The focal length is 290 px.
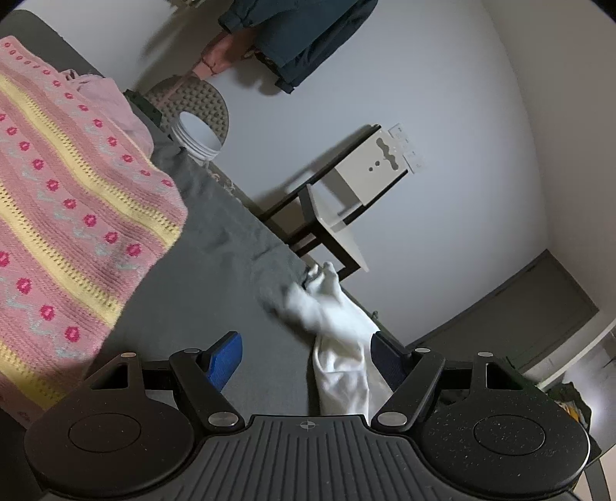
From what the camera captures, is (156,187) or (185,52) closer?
(156,187)

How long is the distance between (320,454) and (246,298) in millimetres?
253

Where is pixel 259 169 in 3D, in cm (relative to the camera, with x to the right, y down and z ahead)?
(-25.2, -55.3, 154.2)

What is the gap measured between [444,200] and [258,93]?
1.385m

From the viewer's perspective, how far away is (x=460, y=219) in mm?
1916

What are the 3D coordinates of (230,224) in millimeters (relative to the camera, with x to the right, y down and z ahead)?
(-93, -54, 352)

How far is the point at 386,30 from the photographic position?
1076 mm

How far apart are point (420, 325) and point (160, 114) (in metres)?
2.735

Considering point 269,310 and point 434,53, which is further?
point 434,53

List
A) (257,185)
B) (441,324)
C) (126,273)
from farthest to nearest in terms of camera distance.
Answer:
1. (441,324)
2. (257,185)
3. (126,273)

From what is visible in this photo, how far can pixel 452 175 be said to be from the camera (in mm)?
1679

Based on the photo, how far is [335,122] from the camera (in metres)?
1.414

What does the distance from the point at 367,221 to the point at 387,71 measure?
960 mm

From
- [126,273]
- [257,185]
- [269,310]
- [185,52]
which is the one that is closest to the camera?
[126,273]

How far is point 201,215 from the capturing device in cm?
30.8

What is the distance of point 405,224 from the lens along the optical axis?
189.3 cm

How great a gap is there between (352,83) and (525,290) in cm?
247.5

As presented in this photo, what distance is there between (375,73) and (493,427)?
1.635 metres

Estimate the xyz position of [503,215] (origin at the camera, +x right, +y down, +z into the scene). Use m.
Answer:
(1.621, -0.429, 1.927)

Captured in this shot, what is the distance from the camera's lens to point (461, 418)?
0.056 metres

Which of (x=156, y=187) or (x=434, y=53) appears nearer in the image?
(x=156, y=187)

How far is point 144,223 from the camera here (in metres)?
0.135

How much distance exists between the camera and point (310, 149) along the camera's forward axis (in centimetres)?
150.6
